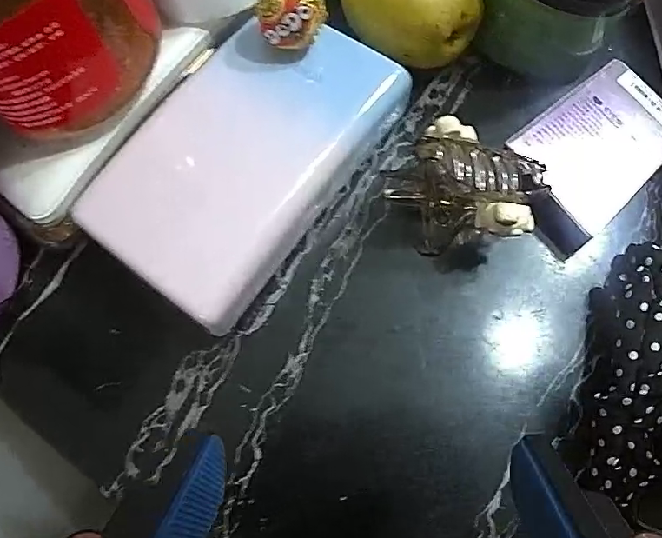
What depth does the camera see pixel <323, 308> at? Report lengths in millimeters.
190

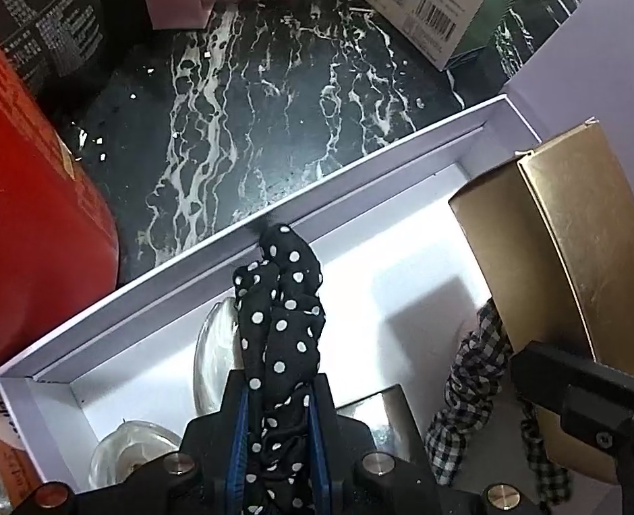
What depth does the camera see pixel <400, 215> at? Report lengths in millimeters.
190

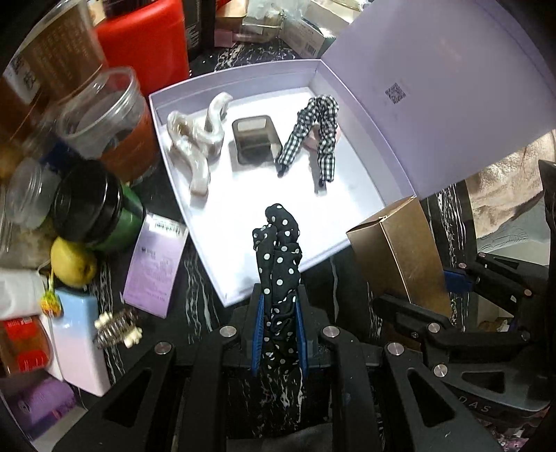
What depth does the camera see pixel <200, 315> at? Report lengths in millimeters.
188

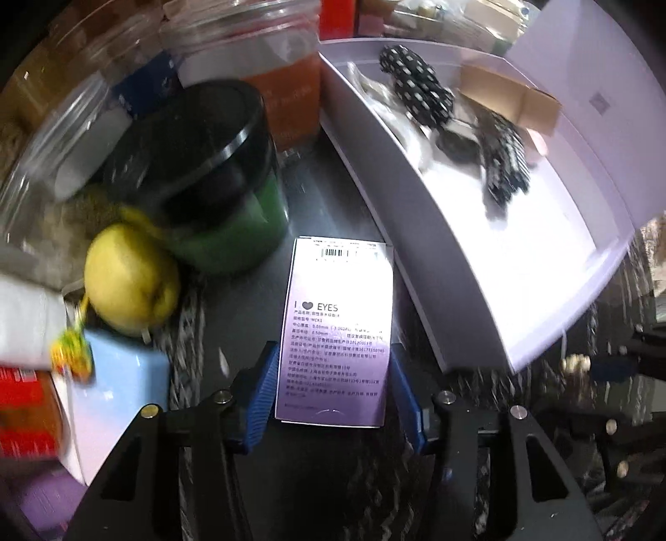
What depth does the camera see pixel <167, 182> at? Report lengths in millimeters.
65

